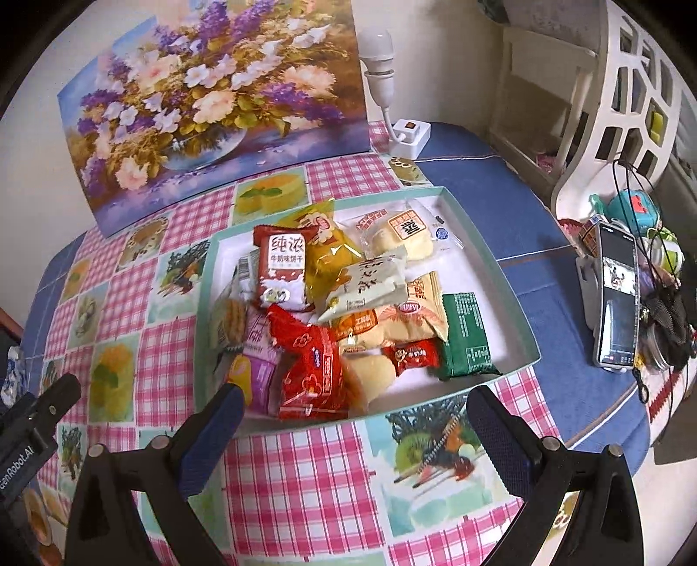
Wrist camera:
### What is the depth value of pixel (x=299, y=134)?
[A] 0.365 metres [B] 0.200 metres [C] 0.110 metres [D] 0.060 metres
A

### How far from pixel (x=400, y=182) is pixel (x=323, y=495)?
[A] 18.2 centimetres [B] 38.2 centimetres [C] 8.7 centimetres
B

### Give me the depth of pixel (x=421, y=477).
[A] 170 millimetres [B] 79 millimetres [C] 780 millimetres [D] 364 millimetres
A

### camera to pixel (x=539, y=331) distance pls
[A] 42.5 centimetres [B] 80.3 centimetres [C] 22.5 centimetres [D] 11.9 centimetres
C

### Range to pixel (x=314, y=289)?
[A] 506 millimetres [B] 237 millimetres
B

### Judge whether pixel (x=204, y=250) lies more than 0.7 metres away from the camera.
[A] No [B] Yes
A

